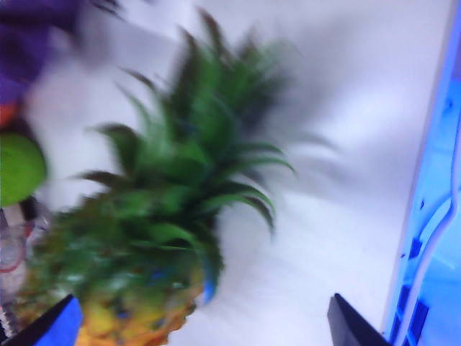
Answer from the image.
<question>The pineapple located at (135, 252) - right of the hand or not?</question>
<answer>No.</answer>
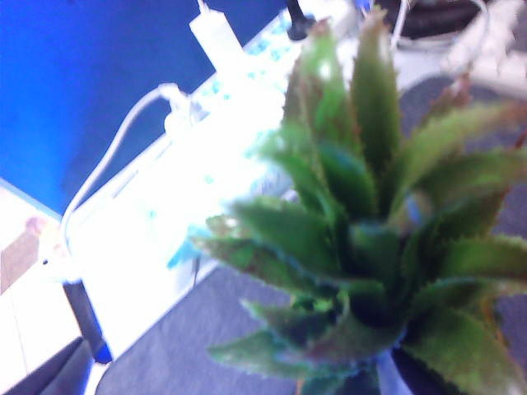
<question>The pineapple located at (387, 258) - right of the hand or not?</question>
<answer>Yes.</answer>
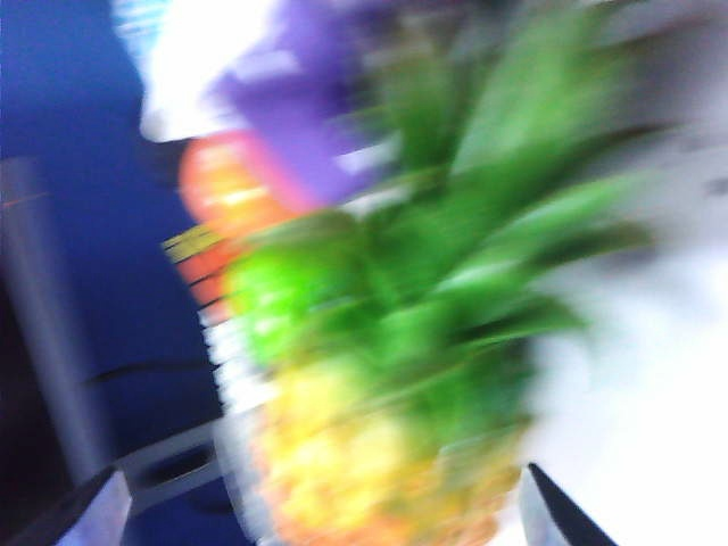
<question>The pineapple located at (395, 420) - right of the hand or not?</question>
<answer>Yes.</answer>
